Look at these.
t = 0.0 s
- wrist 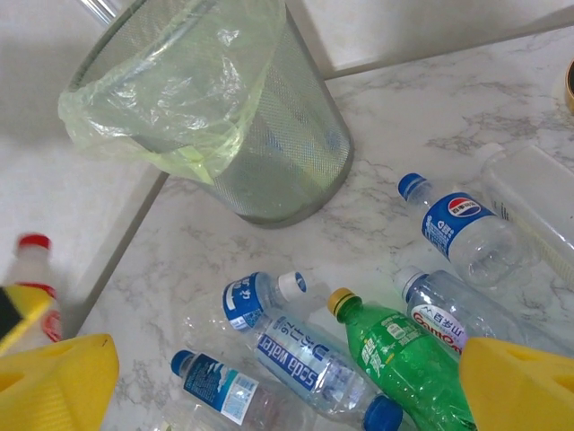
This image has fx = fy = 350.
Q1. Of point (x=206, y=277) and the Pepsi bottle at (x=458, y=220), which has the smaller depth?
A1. Pepsi bottle at (x=458, y=220)

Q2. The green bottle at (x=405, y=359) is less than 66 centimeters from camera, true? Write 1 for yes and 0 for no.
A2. 1

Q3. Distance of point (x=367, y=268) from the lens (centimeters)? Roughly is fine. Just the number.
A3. 40

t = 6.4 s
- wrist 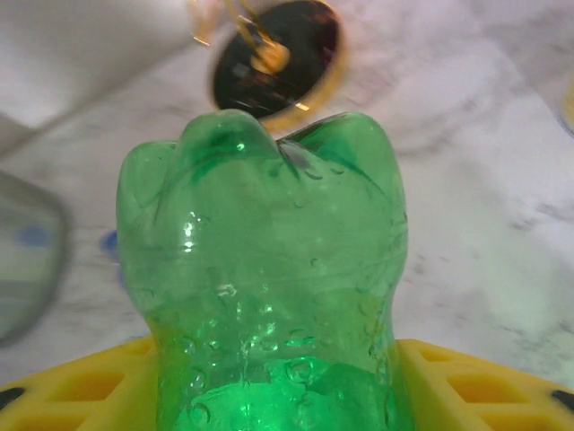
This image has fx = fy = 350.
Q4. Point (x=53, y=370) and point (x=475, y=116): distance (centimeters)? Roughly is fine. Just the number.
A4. 31

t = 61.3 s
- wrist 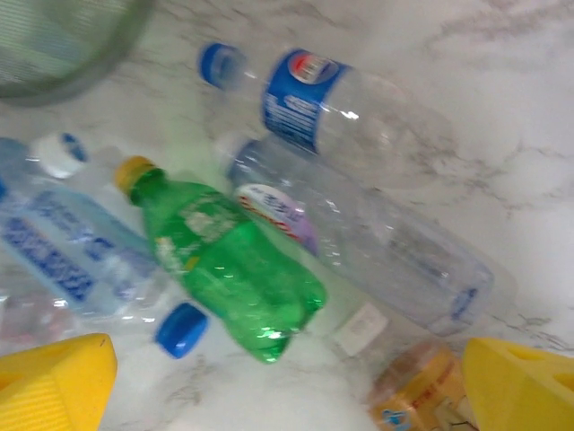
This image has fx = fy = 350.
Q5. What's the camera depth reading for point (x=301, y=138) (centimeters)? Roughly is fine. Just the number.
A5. 22

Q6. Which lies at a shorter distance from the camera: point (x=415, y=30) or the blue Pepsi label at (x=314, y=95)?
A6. blue Pepsi label at (x=314, y=95)

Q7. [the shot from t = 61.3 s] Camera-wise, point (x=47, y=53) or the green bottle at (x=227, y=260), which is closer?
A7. green bottle at (x=227, y=260)

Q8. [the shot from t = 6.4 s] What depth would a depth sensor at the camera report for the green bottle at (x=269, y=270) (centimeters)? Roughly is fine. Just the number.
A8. 7

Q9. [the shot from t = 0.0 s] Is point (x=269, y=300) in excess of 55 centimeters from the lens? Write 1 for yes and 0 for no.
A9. 0

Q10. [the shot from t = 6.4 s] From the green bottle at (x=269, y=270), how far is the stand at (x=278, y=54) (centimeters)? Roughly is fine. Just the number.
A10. 33

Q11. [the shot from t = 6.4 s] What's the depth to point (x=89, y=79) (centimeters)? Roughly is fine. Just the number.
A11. 50

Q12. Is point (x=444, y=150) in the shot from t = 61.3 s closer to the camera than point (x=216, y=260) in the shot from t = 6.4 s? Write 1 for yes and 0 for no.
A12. 0

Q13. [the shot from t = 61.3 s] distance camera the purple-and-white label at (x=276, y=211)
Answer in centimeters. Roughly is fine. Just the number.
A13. 20

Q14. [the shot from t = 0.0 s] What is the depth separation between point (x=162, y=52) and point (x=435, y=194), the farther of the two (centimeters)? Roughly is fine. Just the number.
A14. 7

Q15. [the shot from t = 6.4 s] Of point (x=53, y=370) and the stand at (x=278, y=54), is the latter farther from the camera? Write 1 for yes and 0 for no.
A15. 1

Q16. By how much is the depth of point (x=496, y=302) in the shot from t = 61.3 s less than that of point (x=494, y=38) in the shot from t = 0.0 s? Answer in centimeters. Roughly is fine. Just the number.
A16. 27

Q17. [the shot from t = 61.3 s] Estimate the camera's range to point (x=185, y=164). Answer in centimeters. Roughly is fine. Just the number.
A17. 28

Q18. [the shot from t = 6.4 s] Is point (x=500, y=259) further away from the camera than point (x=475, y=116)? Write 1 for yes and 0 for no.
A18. 0

